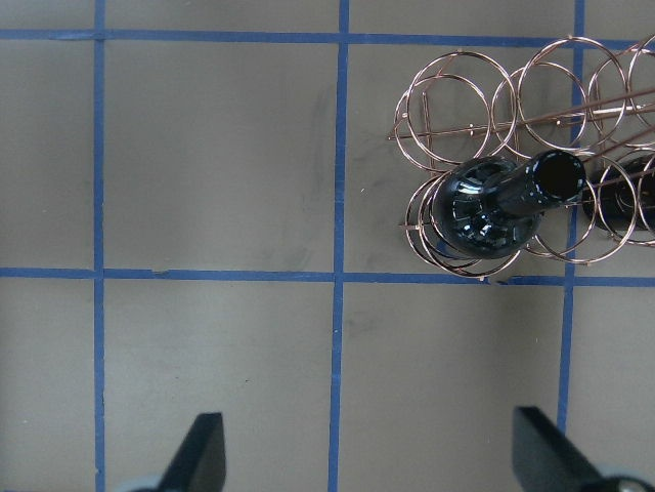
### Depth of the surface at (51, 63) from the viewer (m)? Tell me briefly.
I'd say 0.47 m.

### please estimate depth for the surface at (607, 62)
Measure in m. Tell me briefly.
It's roughly 0.46 m from the lens.

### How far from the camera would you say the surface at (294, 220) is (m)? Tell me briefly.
Depth: 0.48 m.

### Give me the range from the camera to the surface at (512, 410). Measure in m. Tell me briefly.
0.49 m from the camera.

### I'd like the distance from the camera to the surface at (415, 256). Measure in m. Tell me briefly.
Around 0.48 m.

